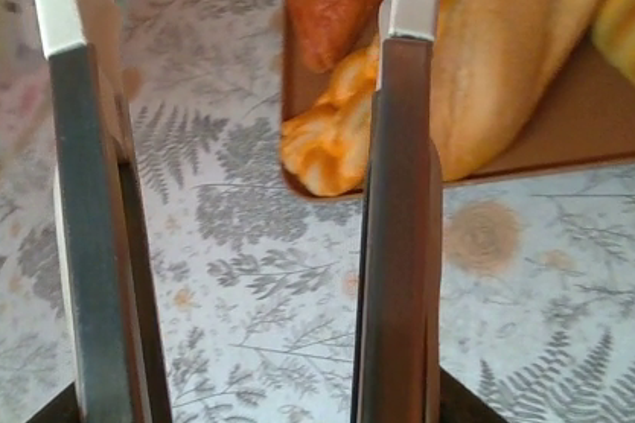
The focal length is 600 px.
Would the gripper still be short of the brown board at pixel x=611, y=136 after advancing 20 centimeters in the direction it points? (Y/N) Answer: Y
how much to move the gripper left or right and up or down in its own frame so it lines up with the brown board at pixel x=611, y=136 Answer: right by 20.3 centimeters, then down by 4.9 centimeters
